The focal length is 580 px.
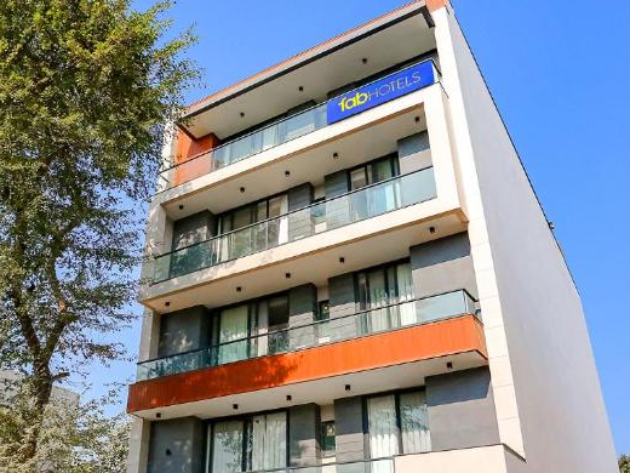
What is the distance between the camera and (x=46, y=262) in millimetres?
14343

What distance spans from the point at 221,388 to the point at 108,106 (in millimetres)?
8190

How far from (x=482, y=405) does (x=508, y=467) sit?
178 cm

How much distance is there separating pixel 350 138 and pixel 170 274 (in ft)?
22.5

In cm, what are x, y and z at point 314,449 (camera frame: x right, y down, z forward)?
(-4, 565, 1487)

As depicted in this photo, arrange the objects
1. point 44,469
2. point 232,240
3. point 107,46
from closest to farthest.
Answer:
1. point 44,469
2. point 107,46
3. point 232,240

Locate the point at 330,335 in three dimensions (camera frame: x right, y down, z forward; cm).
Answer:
(36, 258, 1487)

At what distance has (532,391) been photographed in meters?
14.9

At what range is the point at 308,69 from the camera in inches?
762

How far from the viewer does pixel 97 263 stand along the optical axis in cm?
1563

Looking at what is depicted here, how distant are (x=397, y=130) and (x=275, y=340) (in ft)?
22.6

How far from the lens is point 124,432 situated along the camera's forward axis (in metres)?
15.4

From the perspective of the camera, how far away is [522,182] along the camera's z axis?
23.0m

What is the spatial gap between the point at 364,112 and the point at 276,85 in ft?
13.0

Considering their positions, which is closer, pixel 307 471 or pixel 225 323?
pixel 307 471

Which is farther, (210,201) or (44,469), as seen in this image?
(210,201)

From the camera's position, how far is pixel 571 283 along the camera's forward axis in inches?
1152

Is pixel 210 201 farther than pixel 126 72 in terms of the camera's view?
Yes

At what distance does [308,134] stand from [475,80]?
623 cm

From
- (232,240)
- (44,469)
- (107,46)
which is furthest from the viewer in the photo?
(232,240)

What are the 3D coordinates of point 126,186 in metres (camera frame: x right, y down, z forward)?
(-5.42, -1.40, 16.51)

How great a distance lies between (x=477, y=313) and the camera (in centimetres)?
1383

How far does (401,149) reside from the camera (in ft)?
56.8
